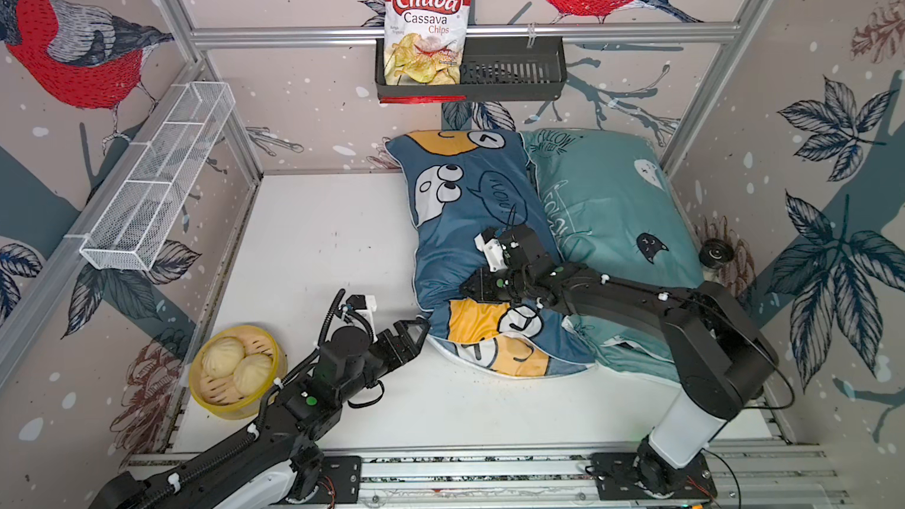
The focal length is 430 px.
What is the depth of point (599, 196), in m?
0.948
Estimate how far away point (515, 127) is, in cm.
120.0
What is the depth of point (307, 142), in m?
1.207
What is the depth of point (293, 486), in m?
0.635
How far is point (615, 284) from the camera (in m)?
0.600
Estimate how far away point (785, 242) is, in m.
0.829
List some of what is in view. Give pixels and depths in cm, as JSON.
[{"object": "white wire mesh basket", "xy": [161, 167], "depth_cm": 81.3}, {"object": "black wire shelf basket", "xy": [495, 69], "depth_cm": 108.4}, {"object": "red Chuba chips bag", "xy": [428, 3], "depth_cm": 84.4}, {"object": "horizontal aluminium bar", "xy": [196, 30], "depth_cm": 94.3}]
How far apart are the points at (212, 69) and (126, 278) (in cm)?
50.6
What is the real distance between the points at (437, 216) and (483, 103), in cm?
36.3
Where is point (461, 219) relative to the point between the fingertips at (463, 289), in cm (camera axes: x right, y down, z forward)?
-0.3, -14.6, 4.2
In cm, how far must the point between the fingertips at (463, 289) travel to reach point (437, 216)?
17.0
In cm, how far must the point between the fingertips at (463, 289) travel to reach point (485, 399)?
21.5
